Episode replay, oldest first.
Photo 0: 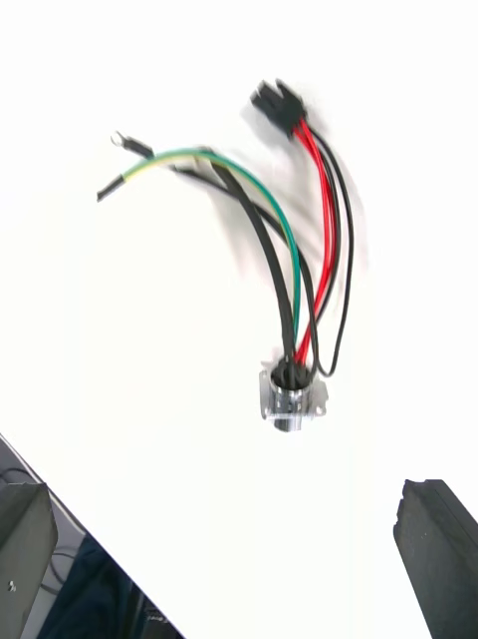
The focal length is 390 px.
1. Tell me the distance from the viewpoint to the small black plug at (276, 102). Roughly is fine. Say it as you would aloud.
One hundred seventy-one millimetres
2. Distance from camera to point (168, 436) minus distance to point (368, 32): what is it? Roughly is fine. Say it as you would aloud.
Seventy-three millimetres
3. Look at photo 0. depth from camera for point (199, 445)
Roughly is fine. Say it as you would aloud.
Two hundred thirty-five millimetres
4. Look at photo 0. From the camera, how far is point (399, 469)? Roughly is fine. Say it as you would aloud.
Two hundred seven millimetres
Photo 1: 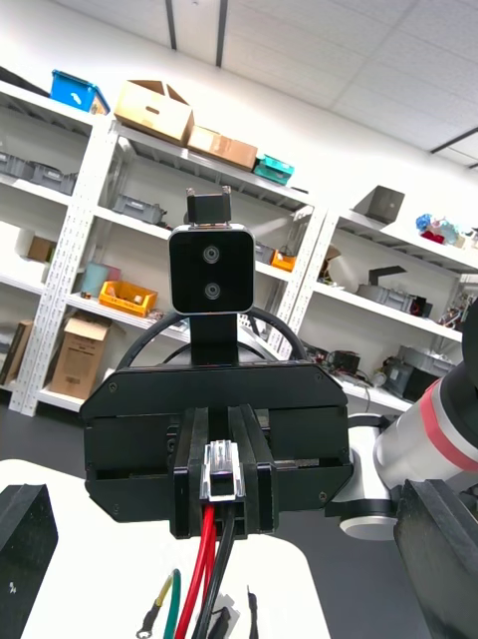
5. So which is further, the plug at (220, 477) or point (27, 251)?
Point (27, 251)
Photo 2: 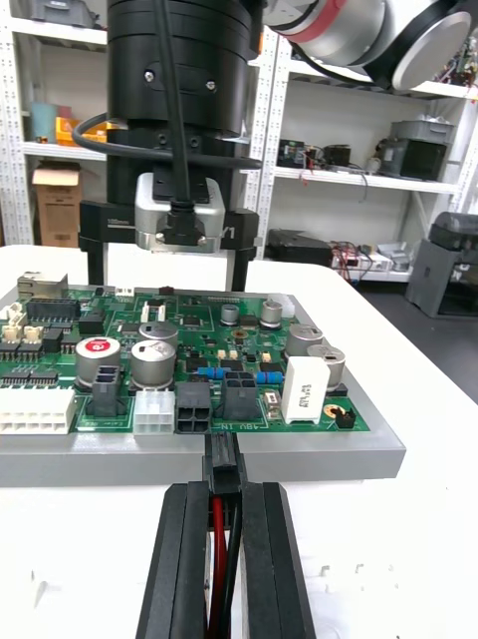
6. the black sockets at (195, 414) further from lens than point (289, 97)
No
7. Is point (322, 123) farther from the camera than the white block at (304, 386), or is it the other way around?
Point (322, 123)
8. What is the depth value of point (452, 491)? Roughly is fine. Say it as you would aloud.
Three hundred eighteen millimetres
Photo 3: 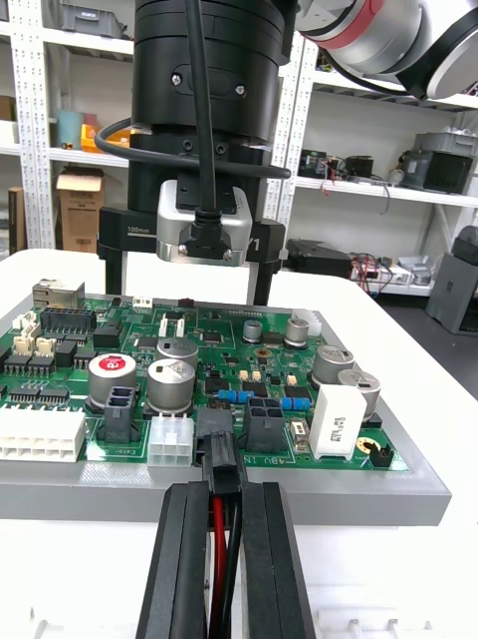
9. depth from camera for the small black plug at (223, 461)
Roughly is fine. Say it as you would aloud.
One hundred twelve millimetres
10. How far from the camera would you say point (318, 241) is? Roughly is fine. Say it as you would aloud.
Two thousand seven hundred fifty-seven millimetres
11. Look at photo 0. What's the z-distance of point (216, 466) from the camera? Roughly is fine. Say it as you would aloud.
Two hundred thirty-five millimetres
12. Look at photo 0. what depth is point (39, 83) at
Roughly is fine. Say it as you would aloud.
Two hundred six millimetres
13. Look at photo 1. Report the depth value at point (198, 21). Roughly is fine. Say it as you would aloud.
Two thousand three hundred thirty millimetres
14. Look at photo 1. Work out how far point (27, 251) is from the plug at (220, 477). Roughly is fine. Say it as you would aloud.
Two thousand seven hundred seventy millimetres
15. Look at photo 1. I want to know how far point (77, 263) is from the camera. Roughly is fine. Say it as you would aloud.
Two thousand two hundred ninety-nine millimetres
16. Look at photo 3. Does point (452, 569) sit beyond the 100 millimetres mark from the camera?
Yes
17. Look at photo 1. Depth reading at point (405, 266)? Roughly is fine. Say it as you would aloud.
Two thousand eight hundred eighty-eight millimetres
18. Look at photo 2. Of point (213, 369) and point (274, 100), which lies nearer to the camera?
Point (213, 369)
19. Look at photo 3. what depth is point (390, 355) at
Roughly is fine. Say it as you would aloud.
Five hundred sixty-three millimetres
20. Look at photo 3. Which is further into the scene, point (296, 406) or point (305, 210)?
Point (305, 210)
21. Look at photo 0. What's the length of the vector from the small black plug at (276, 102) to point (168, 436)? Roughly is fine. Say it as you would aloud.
One hundred ninety millimetres
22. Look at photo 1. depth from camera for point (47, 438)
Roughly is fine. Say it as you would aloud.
Two thousand fifty-five millimetres
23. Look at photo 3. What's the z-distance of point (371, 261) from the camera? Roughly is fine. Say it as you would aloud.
Two thousand six hundred sixty-three millimetres
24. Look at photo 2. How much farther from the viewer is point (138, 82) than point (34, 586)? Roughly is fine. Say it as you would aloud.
Seventy-four millimetres
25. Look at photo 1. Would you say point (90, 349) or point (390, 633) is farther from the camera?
Point (90, 349)
